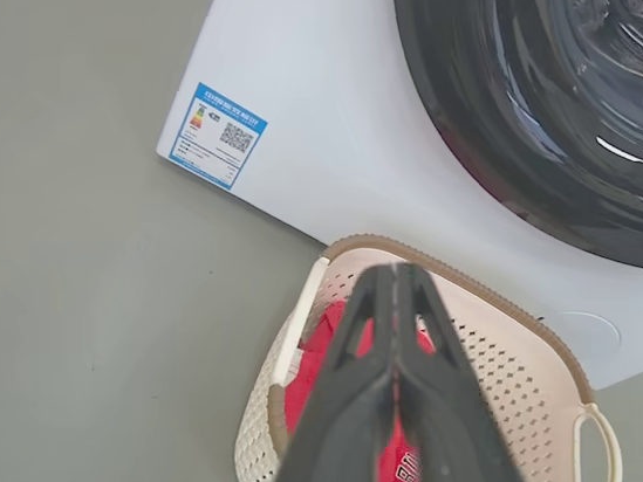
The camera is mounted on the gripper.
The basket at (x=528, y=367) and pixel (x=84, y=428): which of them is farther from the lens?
the basket at (x=528, y=367)

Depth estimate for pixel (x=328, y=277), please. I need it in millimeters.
481 mm

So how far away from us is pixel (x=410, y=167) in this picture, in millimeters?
508 mm

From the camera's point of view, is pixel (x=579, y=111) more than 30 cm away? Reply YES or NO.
YES

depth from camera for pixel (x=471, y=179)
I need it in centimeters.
49.8 cm

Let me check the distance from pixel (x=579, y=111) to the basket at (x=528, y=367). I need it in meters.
0.268 m

